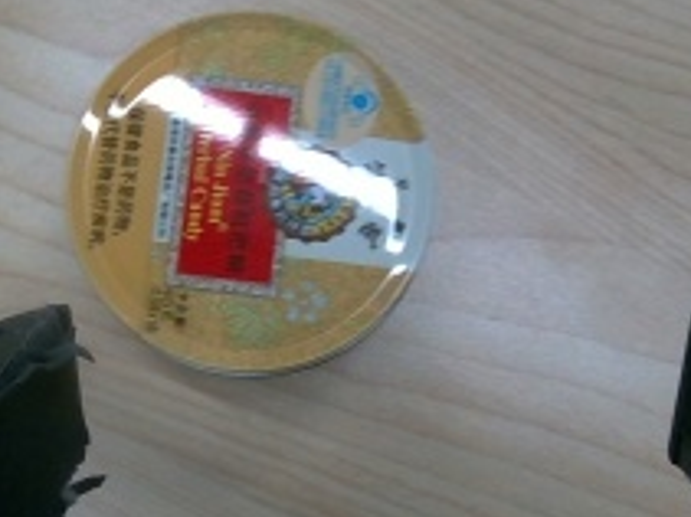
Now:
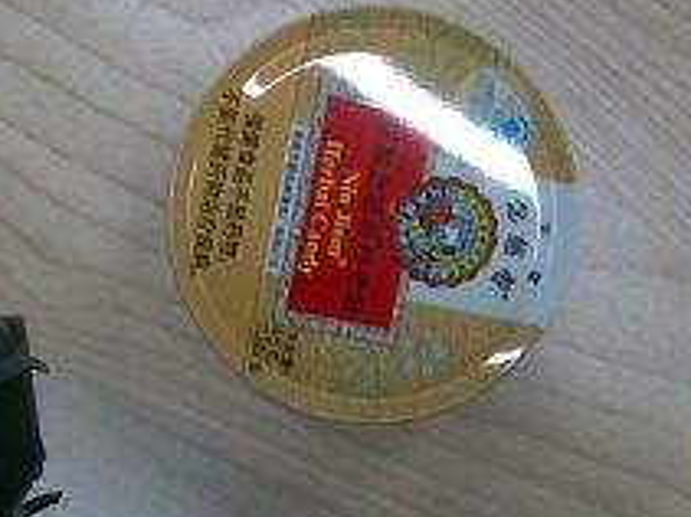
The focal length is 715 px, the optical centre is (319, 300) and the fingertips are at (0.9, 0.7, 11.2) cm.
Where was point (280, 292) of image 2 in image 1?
[169, 258]
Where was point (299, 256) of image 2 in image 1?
[184, 225]
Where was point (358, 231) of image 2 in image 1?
[234, 199]
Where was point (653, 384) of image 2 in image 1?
[549, 340]
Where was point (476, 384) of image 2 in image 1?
[357, 327]
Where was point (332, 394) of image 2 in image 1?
[224, 347]
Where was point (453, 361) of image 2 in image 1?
[332, 308]
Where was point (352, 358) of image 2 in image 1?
[239, 312]
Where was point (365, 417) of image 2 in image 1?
[256, 365]
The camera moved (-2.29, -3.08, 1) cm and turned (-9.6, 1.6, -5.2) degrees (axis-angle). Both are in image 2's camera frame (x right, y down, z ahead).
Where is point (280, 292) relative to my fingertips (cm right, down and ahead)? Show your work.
In image 1: (169, 258)
Lens distortion: small
Without the rotation = (169, 258) rotated by (9.6, -1.6, 5.2) degrees = (154, 120)
Shift in y = 120 - 292 = -172 px
Pixels from centre = 120 - 300 = -180 px
Depth = (focal length · move down - pixels from centre · move ahead) / shift = (715 · (-3.08) - (-180) · 1) / (-172) = (-2202.2 - (-180)) / (-172) = -2022.2 / (-172) = 11.8 cm
Right of the camera = (x - centre x) · depth / focal length = (280 - 319) · 11.8 / 715 = -0.6 cm
Down from the camera = (y - centre y) · depth / focal length = (292 - 300) · 11.8 / 715 = -0.1 cm
Offset = (right, down, depth) - fingertips = (-0.6, -0.1, 11.8) - (0.9, 0.7, 11.2) = (-1.5, -0.8, 0.6) cm
If I closed now, would that point be between the fingertips? maybe
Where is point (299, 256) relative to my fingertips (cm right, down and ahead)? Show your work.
In image 1: (184, 225)
Lens distortion: small
Without the rotation = (184, 225) rotated by (9.6, -1.6, 5.2) degrees = (171, 86)
Shift in y = 86 - 256 = -170 px
Pixels from centre = 86 - 300 = -214 px
Depth = (focal length · move down - pixels from centre · move ahead) / shift = (715 · (-3.08) - (-214) · 1) / (-170) = (-2202.2 - (-214)) / (-170) = -1988.2 / (-170) = 11.7 cm
Right of the camera = (x - centre x) · depth / focal length = (299 - 319) · 11.7 / 715 = -0.3 cm
Down from the camera = (y - centre y) · depth / focal length = (256 - 300) · 11.7 / 715 = -0.7 cm
Offset = (right, down, depth) - fingertips = (-0.3, -0.7, 11.7) - (0.9, 0.7, 11.2) = (-1.2, -1.4, 0.5) cm
If I closed now, would that point be between the fingertips? maybe
